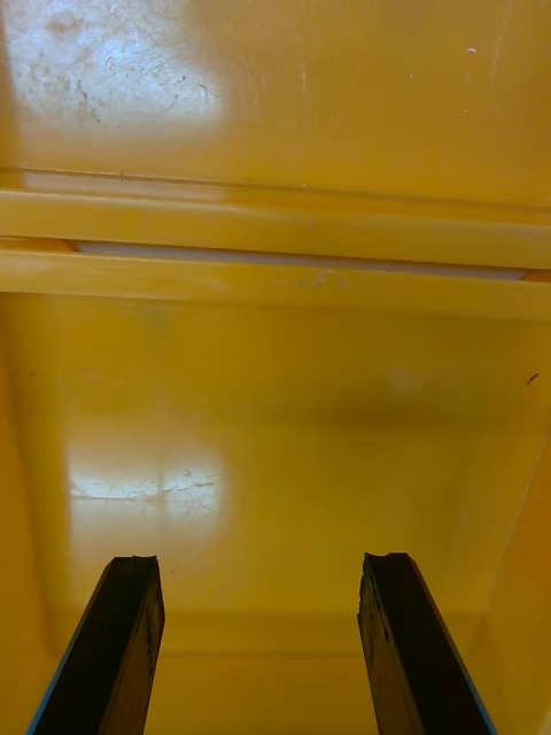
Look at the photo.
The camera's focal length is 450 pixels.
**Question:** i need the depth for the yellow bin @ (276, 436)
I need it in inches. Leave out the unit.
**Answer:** 9.9

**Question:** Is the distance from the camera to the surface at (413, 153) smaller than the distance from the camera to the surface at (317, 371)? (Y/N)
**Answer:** Y.

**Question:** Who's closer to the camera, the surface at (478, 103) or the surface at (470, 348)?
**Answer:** surface at (478, 103)

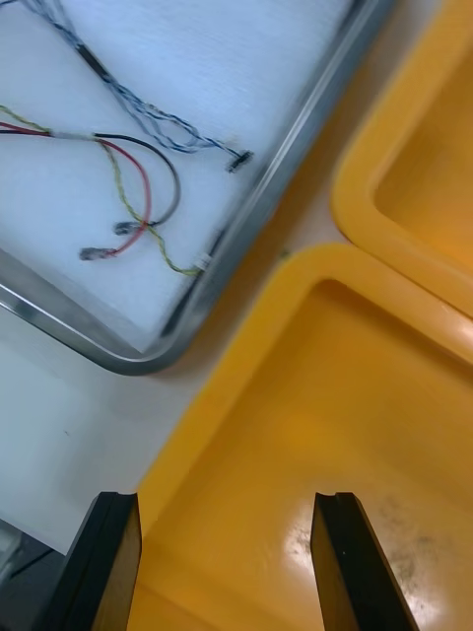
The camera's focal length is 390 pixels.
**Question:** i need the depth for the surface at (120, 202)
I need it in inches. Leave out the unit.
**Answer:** 8.7

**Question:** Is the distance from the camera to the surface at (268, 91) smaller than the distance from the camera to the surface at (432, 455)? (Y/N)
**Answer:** Y.

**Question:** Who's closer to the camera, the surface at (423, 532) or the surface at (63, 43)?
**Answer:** surface at (63, 43)

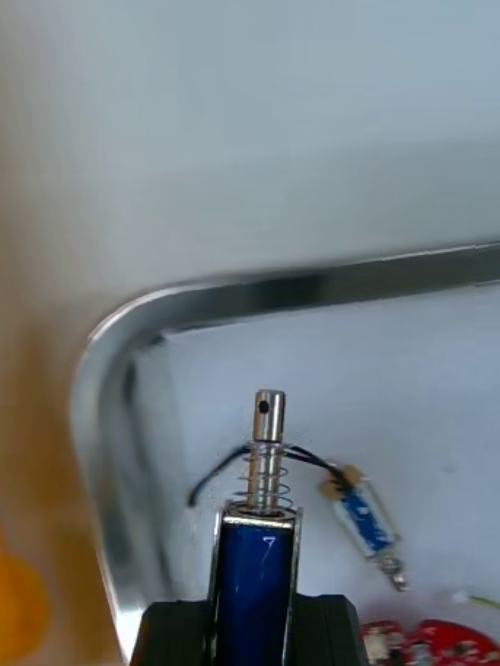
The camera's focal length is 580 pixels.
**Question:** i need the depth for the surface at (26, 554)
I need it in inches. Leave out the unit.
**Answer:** 8.2

